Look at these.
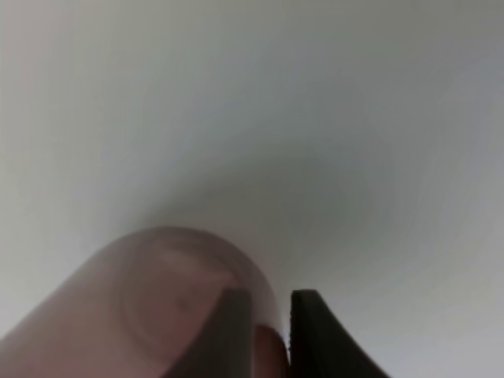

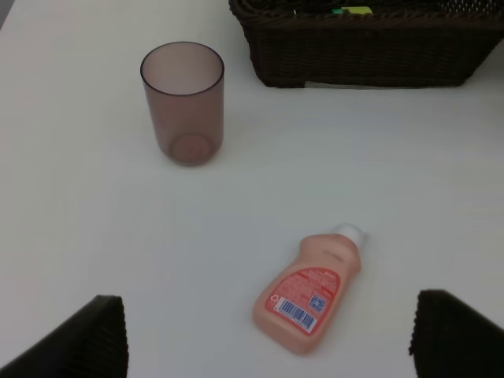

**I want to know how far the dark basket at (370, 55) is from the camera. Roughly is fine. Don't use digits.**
Forty-nine centimetres

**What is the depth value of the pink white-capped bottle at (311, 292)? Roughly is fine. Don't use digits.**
Thirty-six centimetres

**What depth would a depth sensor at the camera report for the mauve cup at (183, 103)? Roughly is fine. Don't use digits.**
Thirty-nine centimetres

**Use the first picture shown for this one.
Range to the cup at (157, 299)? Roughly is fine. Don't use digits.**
Sixteen centimetres

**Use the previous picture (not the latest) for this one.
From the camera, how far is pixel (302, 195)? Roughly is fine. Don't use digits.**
Fifteen centimetres

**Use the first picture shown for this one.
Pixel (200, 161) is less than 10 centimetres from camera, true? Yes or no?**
No

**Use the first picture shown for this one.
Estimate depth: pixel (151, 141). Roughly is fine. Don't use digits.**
Fifteen centimetres

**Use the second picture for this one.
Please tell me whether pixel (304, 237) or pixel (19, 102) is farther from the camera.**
Pixel (19, 102)

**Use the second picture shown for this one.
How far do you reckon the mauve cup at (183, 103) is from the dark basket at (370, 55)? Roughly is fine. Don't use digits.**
Twenty-one centimetres

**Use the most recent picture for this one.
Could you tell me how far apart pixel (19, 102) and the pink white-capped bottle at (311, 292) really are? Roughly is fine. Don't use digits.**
Thirty-six centimetres

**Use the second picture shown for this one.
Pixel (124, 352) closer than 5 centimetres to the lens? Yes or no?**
No

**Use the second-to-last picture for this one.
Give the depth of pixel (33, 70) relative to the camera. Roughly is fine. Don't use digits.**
Fifteen centimetres

